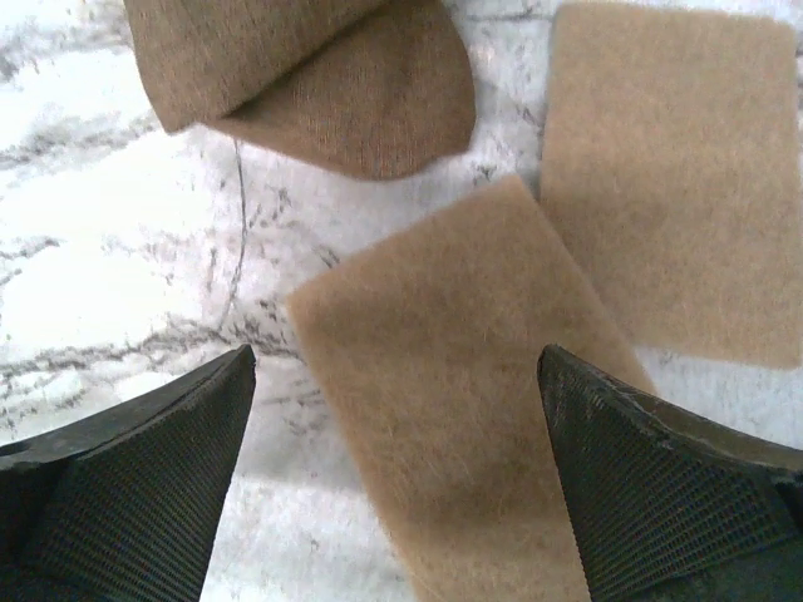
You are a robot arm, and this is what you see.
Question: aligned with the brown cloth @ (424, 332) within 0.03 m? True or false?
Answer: true

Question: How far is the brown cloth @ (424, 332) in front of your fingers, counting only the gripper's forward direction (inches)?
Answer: approximately 0.8 in

